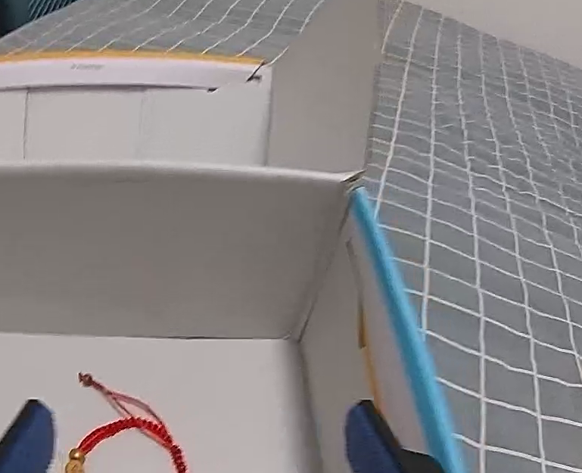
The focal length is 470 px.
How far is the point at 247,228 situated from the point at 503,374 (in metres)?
0.218

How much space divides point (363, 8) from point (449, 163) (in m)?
0.359

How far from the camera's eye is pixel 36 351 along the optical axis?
237 millimetres

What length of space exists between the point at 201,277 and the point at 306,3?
835mm

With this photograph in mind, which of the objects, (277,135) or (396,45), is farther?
(396,45)

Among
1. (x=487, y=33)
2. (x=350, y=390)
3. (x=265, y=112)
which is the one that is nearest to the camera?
(x=350, y=390)

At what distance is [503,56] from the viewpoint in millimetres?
900

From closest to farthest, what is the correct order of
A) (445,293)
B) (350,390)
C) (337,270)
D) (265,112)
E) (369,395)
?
(369,395) < (350,390) < (337,270) < (445,293) < (265,112)

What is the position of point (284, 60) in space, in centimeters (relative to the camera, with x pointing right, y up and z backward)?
(-0.1, 15.4, -39.1)

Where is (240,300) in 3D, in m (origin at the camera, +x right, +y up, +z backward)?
(-0.028, -0.035, -0.253)

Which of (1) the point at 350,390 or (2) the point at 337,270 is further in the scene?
(2) the point at 337,270

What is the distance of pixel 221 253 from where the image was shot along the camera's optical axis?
228mm

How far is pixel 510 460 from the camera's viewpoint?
24.7 cm

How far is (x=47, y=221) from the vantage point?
19.5 centimetres

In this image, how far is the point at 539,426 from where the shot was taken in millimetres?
272

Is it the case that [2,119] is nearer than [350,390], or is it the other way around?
[350,390]

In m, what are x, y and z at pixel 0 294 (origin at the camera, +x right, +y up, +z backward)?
(-0.159, -0.030, -0.220)

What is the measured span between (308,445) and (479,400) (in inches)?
4.96

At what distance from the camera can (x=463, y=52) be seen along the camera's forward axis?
2.866ft

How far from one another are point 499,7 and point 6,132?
1070 mm

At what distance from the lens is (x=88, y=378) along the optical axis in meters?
0.230

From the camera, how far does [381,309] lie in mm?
174

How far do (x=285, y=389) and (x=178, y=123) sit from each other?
0.263 m
